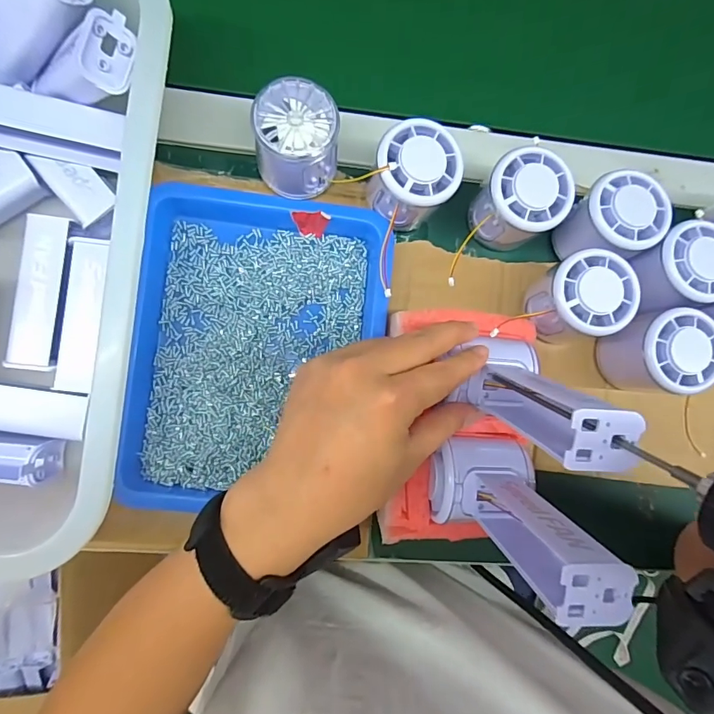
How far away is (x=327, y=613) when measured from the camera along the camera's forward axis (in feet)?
1.15

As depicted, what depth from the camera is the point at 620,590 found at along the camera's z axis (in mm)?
178

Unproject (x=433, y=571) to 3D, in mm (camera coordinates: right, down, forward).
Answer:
(71, 199, 411)

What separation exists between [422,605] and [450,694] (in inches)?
3.11

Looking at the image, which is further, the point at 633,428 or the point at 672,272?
the point at 672,272

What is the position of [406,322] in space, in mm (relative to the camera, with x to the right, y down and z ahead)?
(32, -23, 292)

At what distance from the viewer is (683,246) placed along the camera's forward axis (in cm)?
29.7

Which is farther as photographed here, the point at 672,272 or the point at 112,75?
the point at 672,272

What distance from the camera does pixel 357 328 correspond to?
32.9cm

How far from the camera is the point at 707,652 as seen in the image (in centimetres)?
16.8

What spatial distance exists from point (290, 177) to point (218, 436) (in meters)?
0.19

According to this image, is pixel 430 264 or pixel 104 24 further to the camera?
pixel 430 264

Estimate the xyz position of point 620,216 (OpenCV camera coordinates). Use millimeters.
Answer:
(177, -94, 297)

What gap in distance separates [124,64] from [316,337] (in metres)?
0.20

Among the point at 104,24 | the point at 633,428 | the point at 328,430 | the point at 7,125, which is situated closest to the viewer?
the point at 633,428

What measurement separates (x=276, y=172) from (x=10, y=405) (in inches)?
10.25

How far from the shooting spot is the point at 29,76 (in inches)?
11.36

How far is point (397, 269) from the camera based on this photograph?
1.126 feet

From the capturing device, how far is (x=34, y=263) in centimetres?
29.0

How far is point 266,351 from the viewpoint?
1.063 ft

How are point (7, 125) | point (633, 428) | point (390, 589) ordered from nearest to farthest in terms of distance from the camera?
point (633, 428), point (7, 125), point (390, 589)

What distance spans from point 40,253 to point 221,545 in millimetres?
222

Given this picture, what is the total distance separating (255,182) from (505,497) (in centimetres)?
27.4
